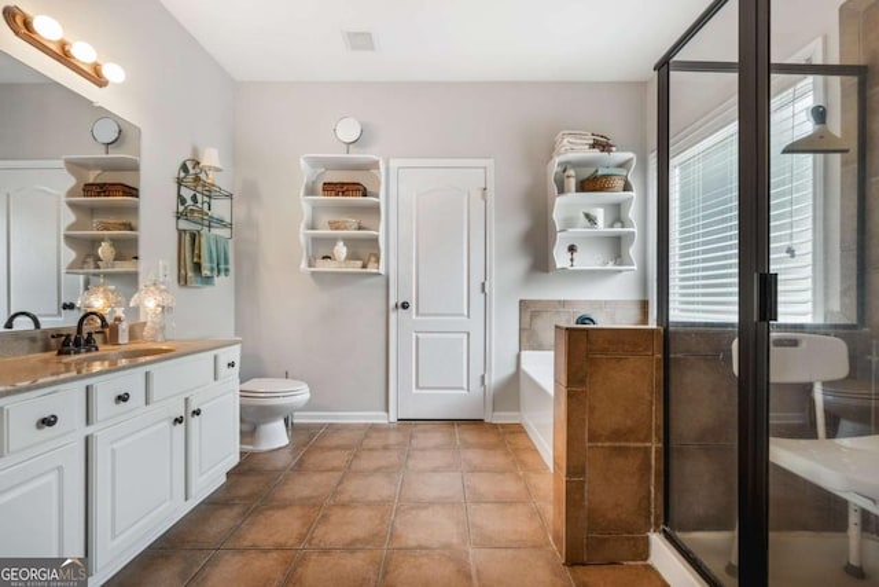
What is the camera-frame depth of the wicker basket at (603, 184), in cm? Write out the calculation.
Edges: (580, 183), (626, 182)
Real size parallel to the image plane ≈ 33.4 cm
Apparent size = √((626 − 580)² + (183 − 182)²) = 46 px
Focal length ≈ 420 px
Depth = focal length × real size / apparent size = 420 × 33.4 / 46 = 305.0 cm
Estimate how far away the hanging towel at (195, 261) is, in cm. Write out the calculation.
Edges: (194, 229), (195, 287)
Real size parallel to the image plane ≈ 36.0 cm
Apparent size = √((195 − 194)² + (287 − 229)²) = 58 px
Depth = focal length × real size / apparent size = 420 × 36.0 / 58 = 260.7 cm
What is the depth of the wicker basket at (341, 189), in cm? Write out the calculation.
Edges: (320, 188), (367, 189)
Real size parallel to the image plane ≈ 34.6 cm
Apparent size = √((367 − 320)² + (189 − 188)²) = 47 px
Depth = focal length × real size / apparent size = 420 × 34.6 / 47 = 309.2 cm
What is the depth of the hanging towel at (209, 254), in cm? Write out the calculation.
Edges: (207, 231), (209, 277)
Real size parallel to the image plane ≈ 30.2 cm
Apparent size = √((209 − 207)² + (277 − 231)²) = 46 px
Depth = focal length × real size / apparent size = 420 × 30.2 / 46 = 275.7 cm
